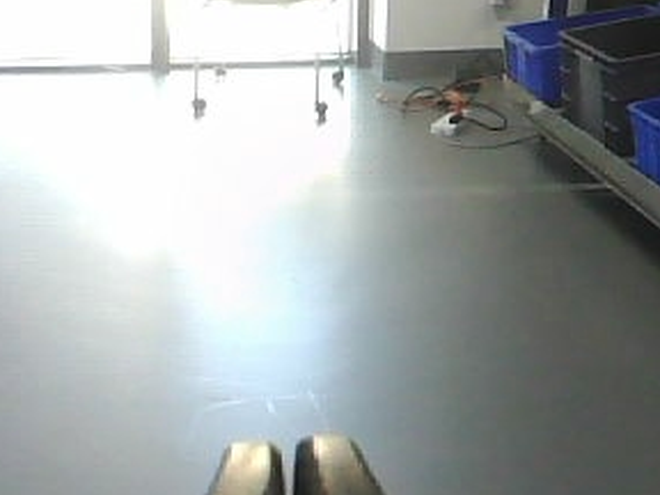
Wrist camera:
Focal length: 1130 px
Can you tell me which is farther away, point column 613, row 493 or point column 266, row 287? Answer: Point column 266, row 287.
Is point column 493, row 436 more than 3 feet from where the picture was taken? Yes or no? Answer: Yes.
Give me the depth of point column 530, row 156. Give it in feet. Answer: 11.3 feet.
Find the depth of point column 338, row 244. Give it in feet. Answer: 9.3 feet.
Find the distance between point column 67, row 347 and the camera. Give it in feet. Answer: 7.6 feet.
